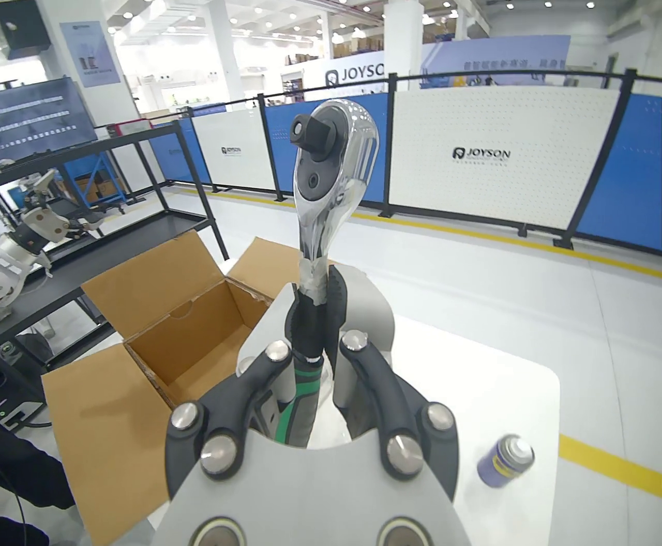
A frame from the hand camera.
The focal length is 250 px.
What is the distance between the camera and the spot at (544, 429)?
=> 39.3 cm
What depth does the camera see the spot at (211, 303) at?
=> 57.4 cm
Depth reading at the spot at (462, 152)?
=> 196.6 cm
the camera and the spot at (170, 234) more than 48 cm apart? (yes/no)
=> yes
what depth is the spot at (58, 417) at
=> 30.9 cm
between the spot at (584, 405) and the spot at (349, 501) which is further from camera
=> the spot at (584, 405)
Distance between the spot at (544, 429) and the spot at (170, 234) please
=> 116.8 cm
